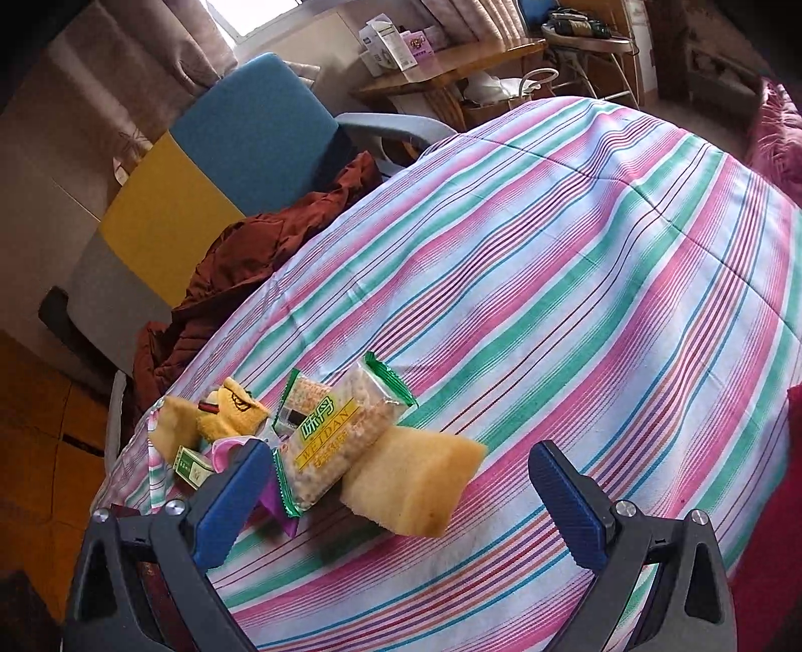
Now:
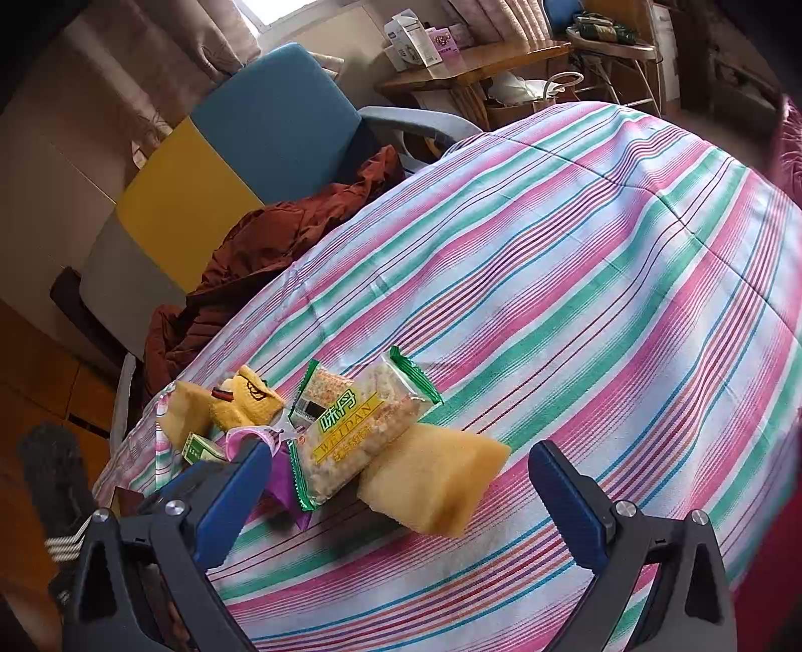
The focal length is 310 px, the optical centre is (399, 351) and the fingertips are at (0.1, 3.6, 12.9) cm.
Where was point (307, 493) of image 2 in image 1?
[292, 500]
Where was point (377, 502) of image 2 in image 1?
[359, 506]
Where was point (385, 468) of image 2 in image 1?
[365, 471]
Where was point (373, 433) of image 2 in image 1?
[351, 438]
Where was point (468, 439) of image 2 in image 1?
[444, 440]
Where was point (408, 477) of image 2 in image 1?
[386, 479]
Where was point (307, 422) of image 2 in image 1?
[289, 430]
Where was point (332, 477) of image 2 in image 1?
[314, 483]
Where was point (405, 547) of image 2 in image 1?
[391, 550]
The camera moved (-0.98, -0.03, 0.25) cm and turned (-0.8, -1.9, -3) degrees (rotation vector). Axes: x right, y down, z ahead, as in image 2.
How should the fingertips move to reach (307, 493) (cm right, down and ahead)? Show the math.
Match in image 1: (292, 500)
Lens distortion: too large to triangulate
Estimated depth ≈ 17.6 cm
Right of the camera ≈ -5.9 cm
Down from the camera ≈ 9.1 cm
From the fingertips = (right, down, depth) - fingertips = (-5.9, 9.1, 17.6) - (0.1, 3.6, 12.9) = (-6.0, 5.5, 4.7) cm
Between the fingers? no
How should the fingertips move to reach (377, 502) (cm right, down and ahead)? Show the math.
Match in image 1: (359, 506)
Lens distortion: too large to triangulate
Estimated depth ≈ 15.2 cm
Right of the camera ≈ -1.2 cm
Down from the camera ≈ 8.1 cm
From the fingertips = (right, down, depth) - fingertips = (-1.2, 8.1, 15.2) - (0.1, 3.6, 12.9) = (-1.3, 4.5, 2.3) cm
Between the fingers? no
